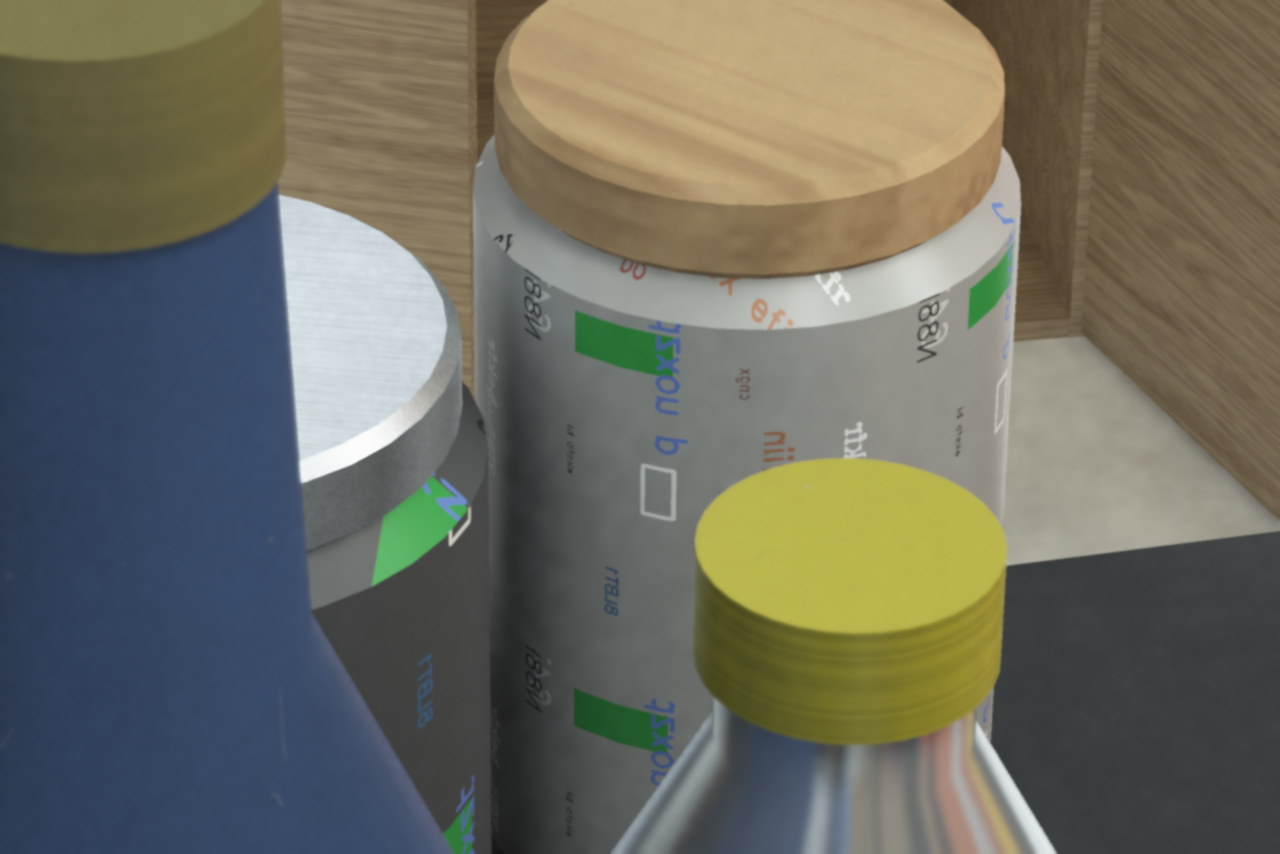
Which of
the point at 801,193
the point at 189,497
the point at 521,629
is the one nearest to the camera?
the point at 189,497

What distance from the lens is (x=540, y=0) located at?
282.8 centimetres

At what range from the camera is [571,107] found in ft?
2.407

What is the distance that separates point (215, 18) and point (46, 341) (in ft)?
0.098

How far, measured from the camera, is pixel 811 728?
1.637ft

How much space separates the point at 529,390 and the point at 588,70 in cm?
4.6

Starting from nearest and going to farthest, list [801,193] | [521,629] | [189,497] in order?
[189,497] → [801,193] → [521,629]

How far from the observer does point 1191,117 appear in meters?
2.501

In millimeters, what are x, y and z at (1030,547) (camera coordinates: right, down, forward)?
(186, 57, 2500)

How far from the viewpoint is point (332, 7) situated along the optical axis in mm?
2365

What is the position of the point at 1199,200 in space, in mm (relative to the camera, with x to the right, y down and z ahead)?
(268, -108, 2513)

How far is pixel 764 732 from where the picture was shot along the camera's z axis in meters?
0.505

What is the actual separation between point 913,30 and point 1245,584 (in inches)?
6.18

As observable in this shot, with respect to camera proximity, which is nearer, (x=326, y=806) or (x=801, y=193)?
(x=326, y=806)

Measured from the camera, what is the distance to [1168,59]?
250.8 cm

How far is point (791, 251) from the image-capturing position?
2.363ft

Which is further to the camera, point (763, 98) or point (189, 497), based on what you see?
point (763, 98)

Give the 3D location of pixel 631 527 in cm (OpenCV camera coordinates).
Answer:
(-0.1, 1.4, 74.5)

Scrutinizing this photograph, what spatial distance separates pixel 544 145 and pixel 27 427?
31.5cm

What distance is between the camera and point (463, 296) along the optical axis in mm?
2430

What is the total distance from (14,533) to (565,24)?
1.114 feet

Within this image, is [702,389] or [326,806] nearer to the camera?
[326,806]

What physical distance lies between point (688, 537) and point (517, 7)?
2.100 meters
